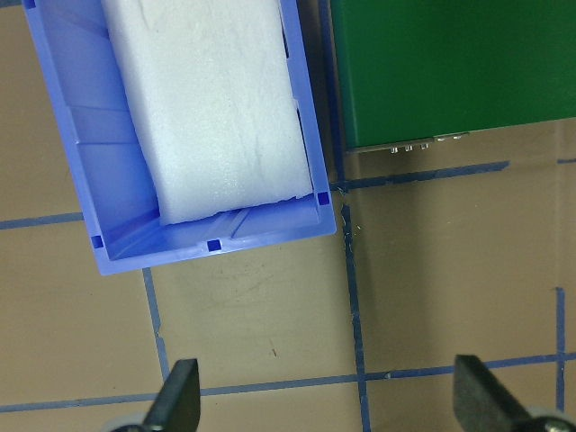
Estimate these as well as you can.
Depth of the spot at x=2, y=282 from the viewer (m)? 0.503 meters
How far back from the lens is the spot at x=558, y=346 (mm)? 497 millimeters
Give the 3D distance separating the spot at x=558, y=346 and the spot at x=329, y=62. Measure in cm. 42.7 centimeters
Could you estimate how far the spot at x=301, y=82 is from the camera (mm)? 315 millimeters
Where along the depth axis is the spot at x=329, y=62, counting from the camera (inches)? 17.5 inches
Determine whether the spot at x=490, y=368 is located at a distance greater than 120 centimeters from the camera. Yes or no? no
